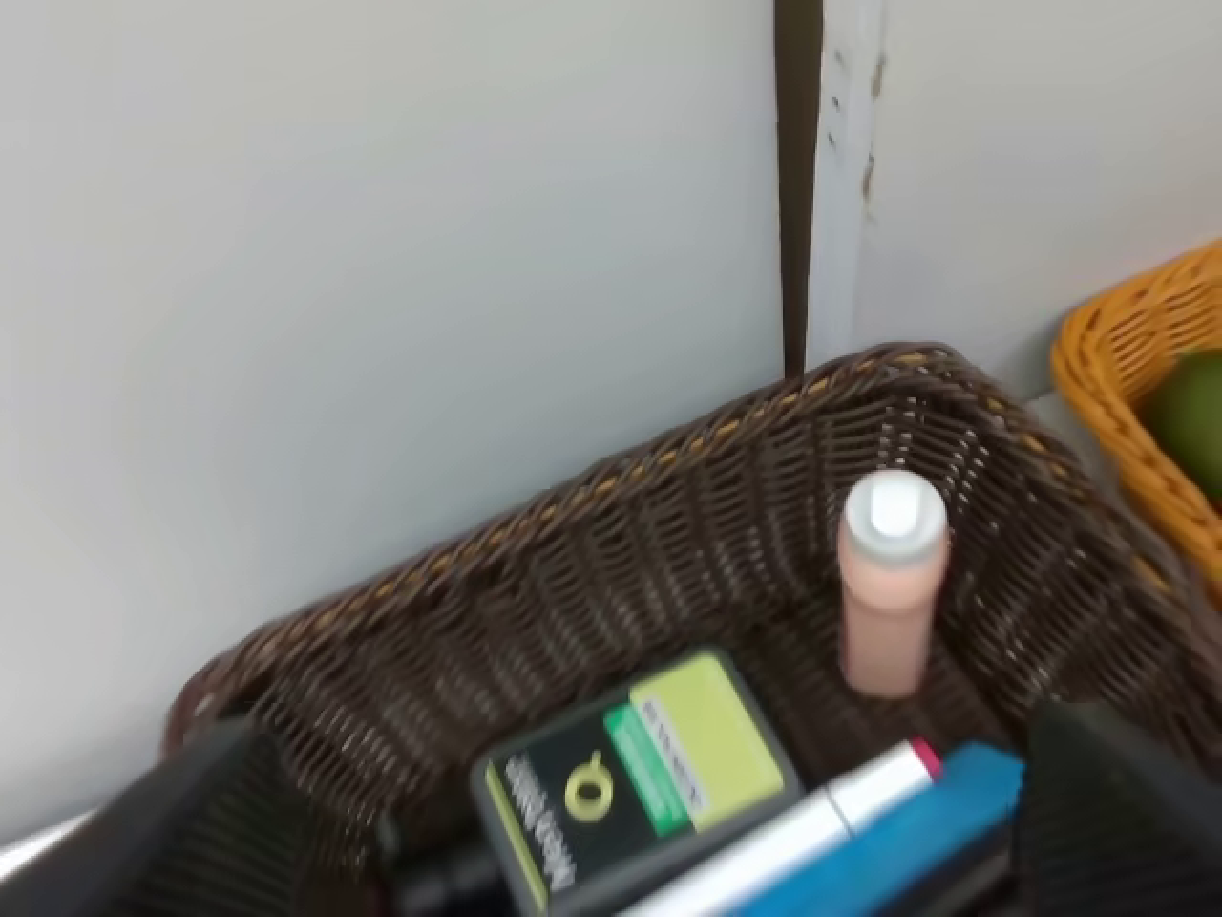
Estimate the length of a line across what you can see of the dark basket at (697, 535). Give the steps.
True size: about 28.0 cm
Edges: (227, 652), (1164, 546)
Apparent size = sqrt((1164 - 227)^2 + (652 - 546)^2) = 943 px
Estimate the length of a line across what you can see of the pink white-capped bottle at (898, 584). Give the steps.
True size: about 2.9 cm
Edges: (842, 584), (940, 584)
Apparent size = 940 - 842 = 98 px
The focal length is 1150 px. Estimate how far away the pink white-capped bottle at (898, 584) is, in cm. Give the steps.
Depth = focal length * true size / apparent size = 1150 * 2.9 / 98 = 34.0 cm
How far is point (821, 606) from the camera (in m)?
0.45
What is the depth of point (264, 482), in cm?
37.8
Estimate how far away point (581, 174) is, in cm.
32.8
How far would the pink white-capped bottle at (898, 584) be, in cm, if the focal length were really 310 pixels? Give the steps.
Depth = focal length * true size / apparent size = 310 * 2.9 / 98 = 9.2 cm
